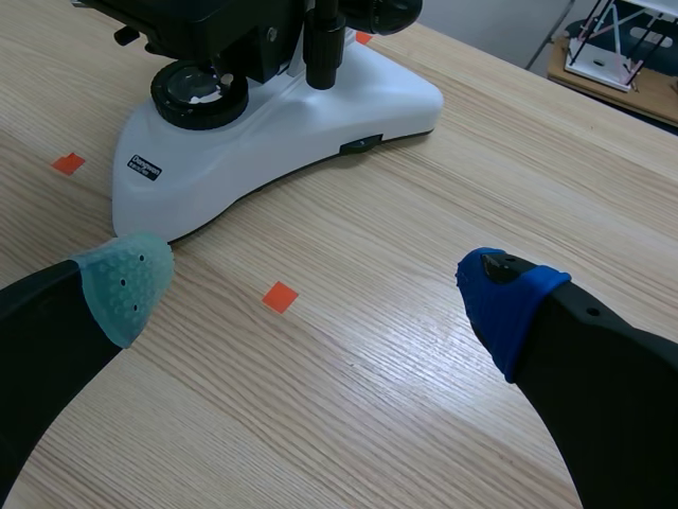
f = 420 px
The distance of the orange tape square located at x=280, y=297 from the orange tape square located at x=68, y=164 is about 21.5 cm.
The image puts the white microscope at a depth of 30.2 cm.
